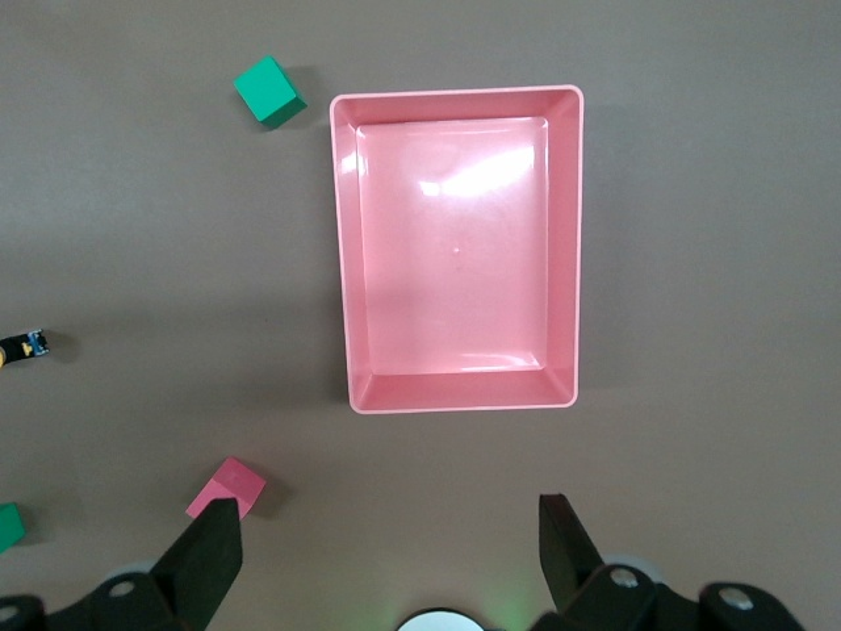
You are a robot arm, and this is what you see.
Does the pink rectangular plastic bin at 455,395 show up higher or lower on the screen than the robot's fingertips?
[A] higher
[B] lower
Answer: A
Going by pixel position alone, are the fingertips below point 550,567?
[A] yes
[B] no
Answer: B
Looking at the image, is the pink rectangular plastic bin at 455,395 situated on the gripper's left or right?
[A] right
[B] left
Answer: A
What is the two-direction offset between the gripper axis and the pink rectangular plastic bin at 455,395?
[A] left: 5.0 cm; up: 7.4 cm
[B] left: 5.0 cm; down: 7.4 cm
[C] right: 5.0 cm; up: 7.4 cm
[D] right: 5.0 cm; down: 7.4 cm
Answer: D
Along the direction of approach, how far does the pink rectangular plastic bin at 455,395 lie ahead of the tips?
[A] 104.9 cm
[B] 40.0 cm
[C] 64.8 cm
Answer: B
